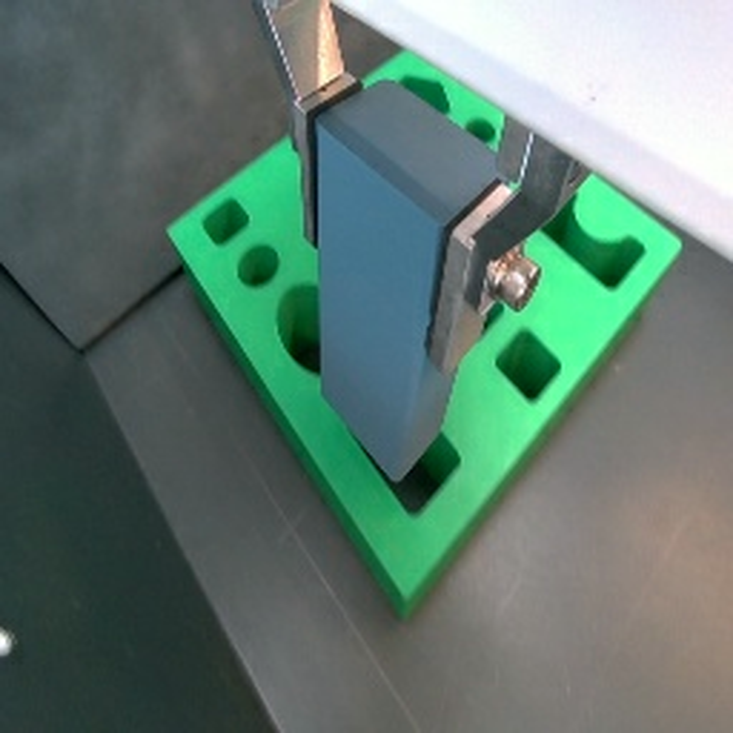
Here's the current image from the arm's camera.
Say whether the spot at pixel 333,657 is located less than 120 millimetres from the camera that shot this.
no

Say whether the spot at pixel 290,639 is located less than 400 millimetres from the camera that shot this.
yes

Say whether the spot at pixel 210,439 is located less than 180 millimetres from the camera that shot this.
no

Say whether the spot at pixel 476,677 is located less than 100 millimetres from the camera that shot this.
no

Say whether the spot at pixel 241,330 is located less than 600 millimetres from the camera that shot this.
yes

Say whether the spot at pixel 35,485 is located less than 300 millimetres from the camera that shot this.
yes

